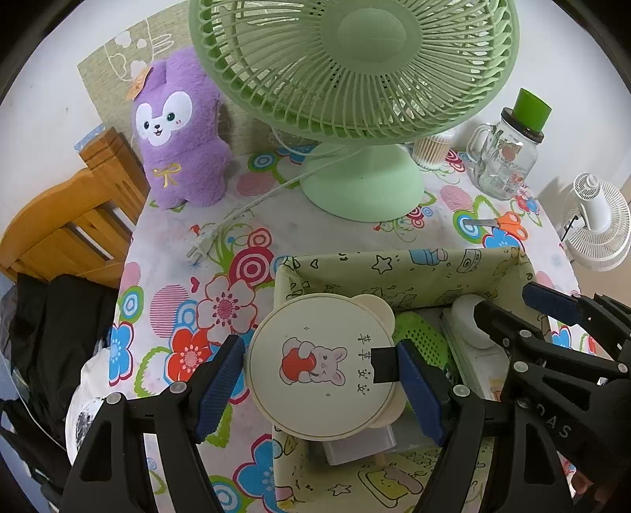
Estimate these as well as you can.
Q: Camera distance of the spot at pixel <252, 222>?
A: Approximately 11.3 inches.
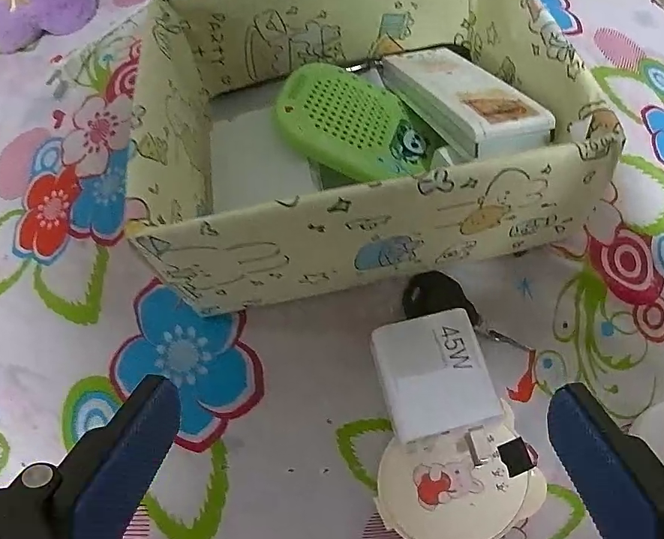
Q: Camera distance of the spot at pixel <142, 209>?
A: Approximately 6.2 inches.
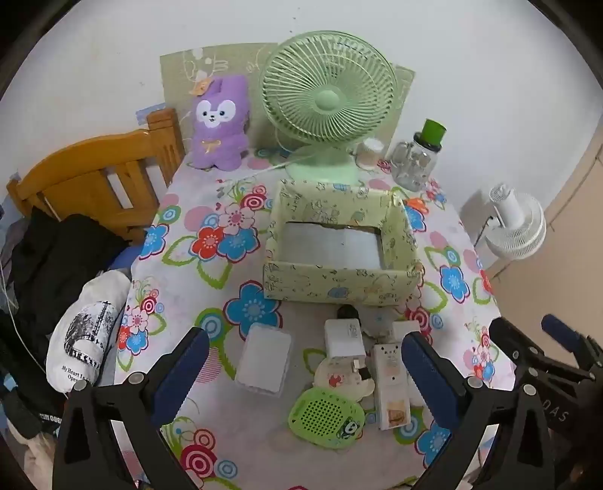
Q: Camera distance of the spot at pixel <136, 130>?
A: Approximately 15.8 inches.
